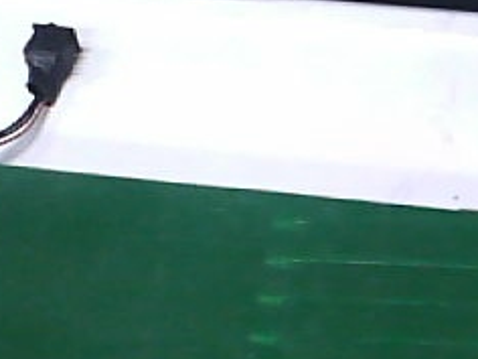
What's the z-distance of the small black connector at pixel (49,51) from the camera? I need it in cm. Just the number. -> 47.0
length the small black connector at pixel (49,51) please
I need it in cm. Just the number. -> 3.6
